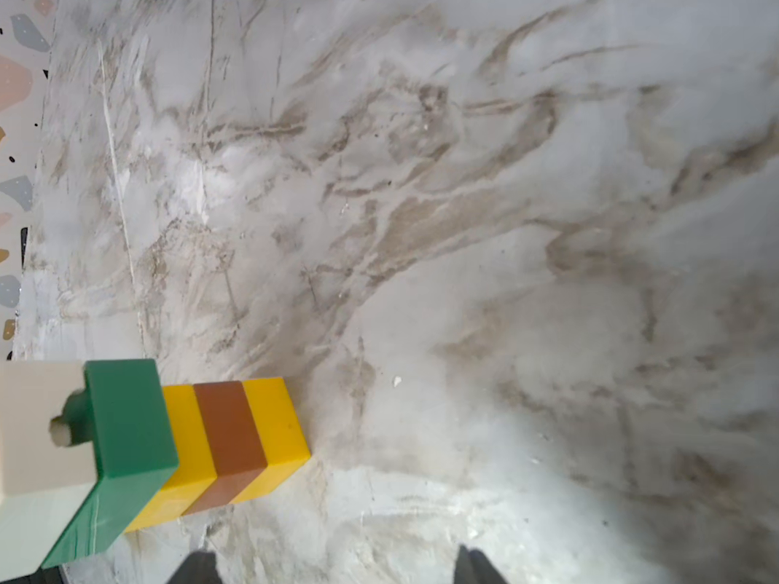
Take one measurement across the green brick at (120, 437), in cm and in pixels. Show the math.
Physical size ≈ 5.4 cm
Edge pixels: (106, 548), (131, 360)
Size in pixels = √((131 - 106)² + (548 - 360)²) = 190 px
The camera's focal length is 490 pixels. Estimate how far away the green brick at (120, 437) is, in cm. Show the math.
Distance from the camera = focal length · physical size / size in pixels = 490 · 5.4 / 190 = 13.9 cm
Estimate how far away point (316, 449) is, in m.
0.177
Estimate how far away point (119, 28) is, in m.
0.348
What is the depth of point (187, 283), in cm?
25.5
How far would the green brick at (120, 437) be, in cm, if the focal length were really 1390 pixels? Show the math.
Distance from the camera = focal length · physical size / size in pixels = 1390 · 5.4 / 190 = 39.5 cm
